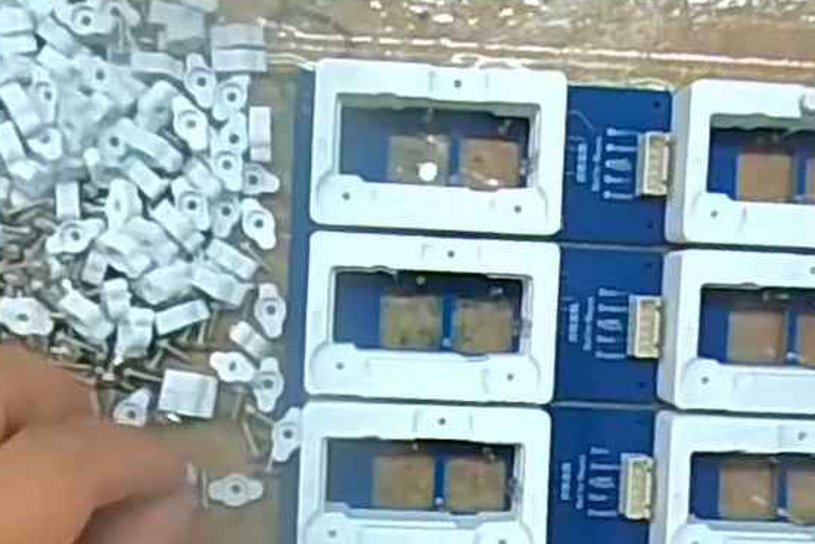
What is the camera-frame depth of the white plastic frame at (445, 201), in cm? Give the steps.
Edges: (311, 141), (564, 155)
Physical span across the view ≈ 6.3 cm
Span in pixels = sqrt((564 - 311)^2 + (155 - 141)^2) = 253 px
Focal length ≈ 1020 px
Depth = focal length * physical span / span in pixels = 1020 * 6.3 / 253 = 25.4 cm
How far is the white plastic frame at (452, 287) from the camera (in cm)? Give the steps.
Edges: (304, 313), (557, 324)
Physical span across the view ≈ 6.3 cm
Span in pixels = sqrt((557 - 304)^2 + (324 - 313)^2) = 253 px
Depth = focal length * physical span / span in pixels = 1020 * 6.3 / 253 = 25.4 cm
